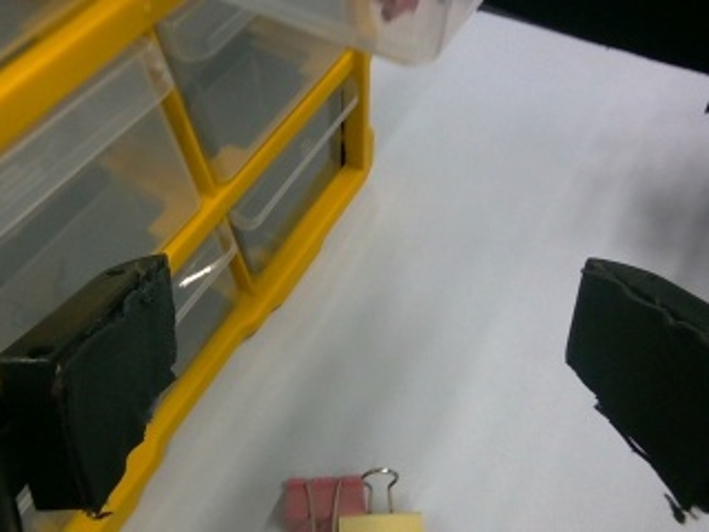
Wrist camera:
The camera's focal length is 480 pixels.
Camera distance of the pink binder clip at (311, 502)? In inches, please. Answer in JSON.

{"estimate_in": 9.6}

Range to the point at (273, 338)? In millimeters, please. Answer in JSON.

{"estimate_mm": 308}

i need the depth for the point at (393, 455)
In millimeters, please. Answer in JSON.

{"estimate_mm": 273}

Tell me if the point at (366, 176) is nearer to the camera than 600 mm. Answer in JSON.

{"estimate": true}

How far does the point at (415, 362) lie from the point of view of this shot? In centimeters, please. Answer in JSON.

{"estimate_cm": 30.1}

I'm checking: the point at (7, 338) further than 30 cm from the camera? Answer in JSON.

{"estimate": false}

